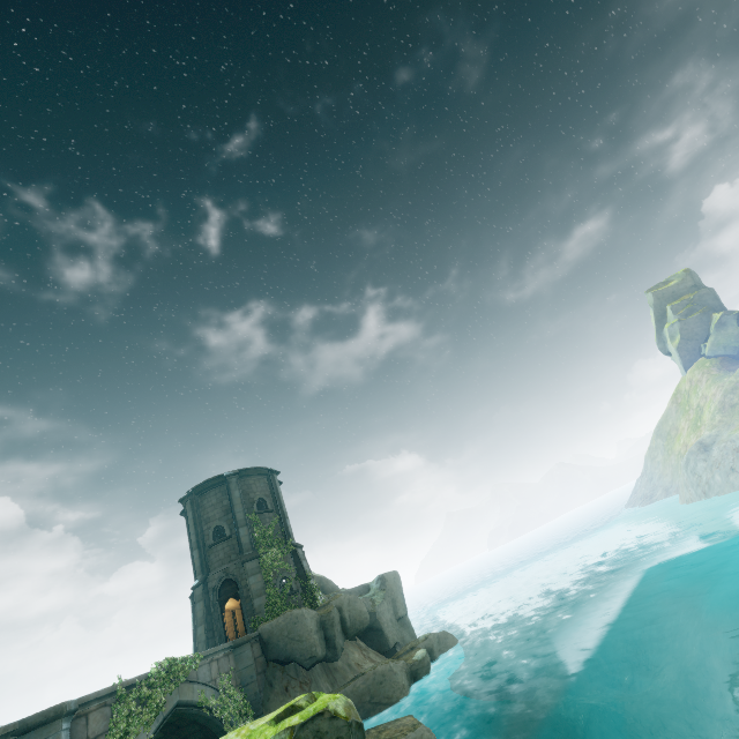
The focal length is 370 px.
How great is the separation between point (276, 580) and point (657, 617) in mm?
28121

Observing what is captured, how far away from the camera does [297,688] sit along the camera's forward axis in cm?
1784

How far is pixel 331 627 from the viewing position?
66.1 feet

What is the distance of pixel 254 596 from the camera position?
2106cm

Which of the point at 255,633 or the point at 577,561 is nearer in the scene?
the point at 255,633

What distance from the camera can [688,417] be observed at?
47.3 meters

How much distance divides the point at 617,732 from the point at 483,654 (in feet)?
105

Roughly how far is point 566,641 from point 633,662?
486 cm

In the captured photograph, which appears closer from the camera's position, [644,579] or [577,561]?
[644,579]

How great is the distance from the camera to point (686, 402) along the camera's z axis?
49.3m

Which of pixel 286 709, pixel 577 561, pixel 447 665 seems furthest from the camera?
pixel 577 561

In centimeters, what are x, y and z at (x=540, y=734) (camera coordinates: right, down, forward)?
(972, 2071, 2094)

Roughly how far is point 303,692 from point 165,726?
19.7 ft

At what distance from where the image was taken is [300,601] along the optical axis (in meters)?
22.8

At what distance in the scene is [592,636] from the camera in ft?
97.0

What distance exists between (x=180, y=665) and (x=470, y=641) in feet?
195

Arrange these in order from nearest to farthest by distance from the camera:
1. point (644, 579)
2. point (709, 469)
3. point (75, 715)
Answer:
point (75, 715), point (709, 469), point (644, 579)

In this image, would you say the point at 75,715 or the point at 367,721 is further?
the point at 367,721

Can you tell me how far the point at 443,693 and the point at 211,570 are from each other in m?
15.1

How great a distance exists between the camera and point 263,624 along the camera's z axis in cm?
1920

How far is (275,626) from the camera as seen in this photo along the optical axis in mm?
18953

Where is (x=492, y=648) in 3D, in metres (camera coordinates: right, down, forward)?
(15.87, 35.99, 47.69)

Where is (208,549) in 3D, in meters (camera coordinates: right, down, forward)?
(-10.21, 11.38, 23.42)
